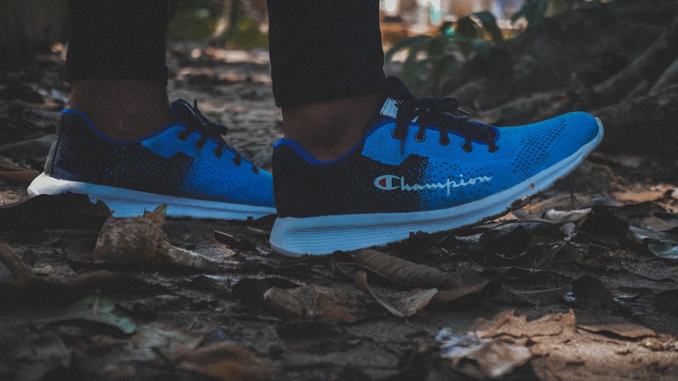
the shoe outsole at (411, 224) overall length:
30 cm.
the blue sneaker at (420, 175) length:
29 cm.
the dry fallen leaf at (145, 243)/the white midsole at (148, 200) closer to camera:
The dry fallen leaf.
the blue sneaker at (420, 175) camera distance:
82 cm.
